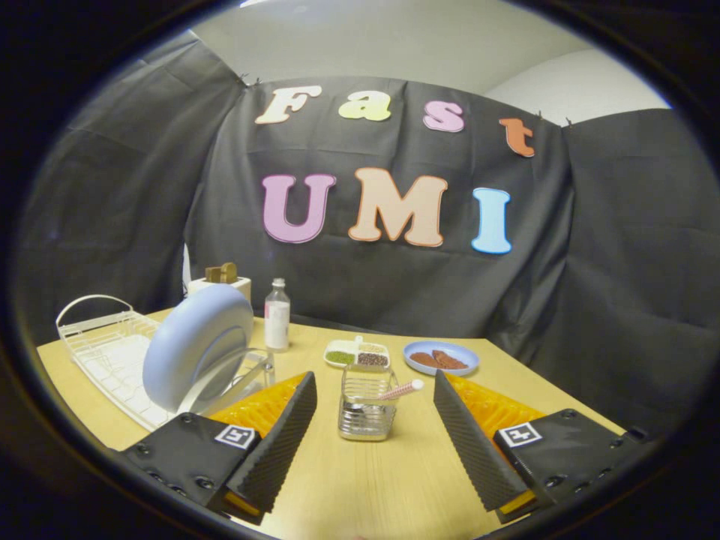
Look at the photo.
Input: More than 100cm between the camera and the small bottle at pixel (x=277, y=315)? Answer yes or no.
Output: No
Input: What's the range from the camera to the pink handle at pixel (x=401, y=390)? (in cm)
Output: 23.2cm
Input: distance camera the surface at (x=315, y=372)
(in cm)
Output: 47.6cm
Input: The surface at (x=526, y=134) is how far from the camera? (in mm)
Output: 847mm
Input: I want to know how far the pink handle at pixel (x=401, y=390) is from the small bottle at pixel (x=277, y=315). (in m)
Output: 0.394m
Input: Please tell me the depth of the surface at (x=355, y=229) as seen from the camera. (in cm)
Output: 93.3cm
